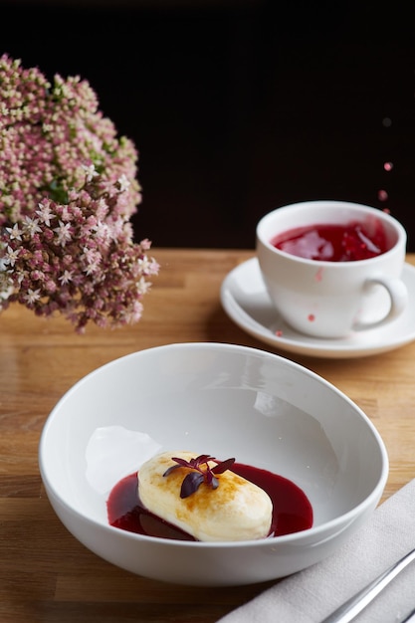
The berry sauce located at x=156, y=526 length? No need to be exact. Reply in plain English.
At its longest, the berry sauce located at x=156, y=526 measures roughly 0.10 metres.
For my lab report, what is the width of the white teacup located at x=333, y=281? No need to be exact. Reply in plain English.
The span of the white teacup located at x=333, y=281 from edge to edge is 0.09 metres.
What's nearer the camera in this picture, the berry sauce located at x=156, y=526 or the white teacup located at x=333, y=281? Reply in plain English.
In this photo, of the berry sauce located at x=156, y=526 and the white teacup located at x=333, y=281, the one closer to the camera is the berry sauce.
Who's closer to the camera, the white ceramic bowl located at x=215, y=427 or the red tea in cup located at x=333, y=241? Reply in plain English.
In the depth comparison of the white ceramic bowl located at x=215, y=427 and the red tea in cup located at x=333, y=241, the closer one is the white ceramic bowl.
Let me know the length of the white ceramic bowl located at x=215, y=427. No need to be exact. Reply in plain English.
In the real world, the longest dimension of the white ceramic bowl located at x=215, y=427 is about 0.19 metres.
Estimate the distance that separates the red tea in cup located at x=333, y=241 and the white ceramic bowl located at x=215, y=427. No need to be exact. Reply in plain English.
Taking depth into account, the red tea in cup located at x=333, y=241 and the white ceramic bowl located at x=215, y=427 are 0.19 metres apart.
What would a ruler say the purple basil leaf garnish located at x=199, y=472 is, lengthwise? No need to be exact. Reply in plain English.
Lengthwise, the purple basil leaf garnish located at x=199, y=472 comes in at around 0.04 metres.
